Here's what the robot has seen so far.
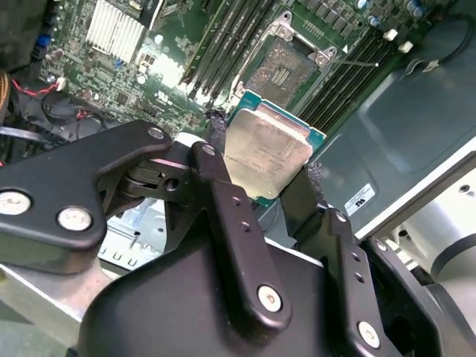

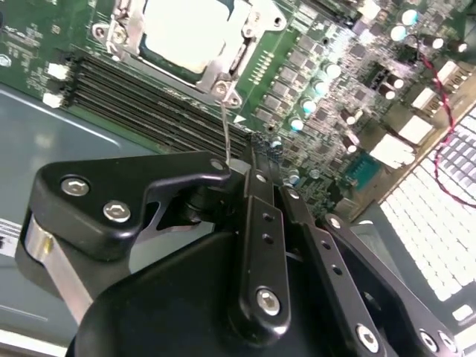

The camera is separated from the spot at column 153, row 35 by 17.5 centimetres.
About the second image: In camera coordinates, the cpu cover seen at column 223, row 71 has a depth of 18.6 centimetres.
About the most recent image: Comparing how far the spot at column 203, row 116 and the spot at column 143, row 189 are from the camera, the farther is the spot at column 203, row 116.
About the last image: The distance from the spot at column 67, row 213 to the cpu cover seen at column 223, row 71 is 14.5 centimetres.
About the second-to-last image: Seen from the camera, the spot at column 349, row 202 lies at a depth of 26.1 centimetres.
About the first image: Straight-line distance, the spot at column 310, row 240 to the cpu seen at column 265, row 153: 4.6 centimetres.
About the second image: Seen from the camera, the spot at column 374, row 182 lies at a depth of 21.3 centimetres.
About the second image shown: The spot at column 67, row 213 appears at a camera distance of 6.6 centimetres.
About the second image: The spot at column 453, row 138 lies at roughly 16.8 centimetres from the camera.
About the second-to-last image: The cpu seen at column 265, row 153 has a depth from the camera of 14.2 centimetres.
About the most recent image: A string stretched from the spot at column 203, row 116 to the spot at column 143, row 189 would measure 13.3 centimetres.
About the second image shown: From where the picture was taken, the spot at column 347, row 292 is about 7.6 centimetres away.
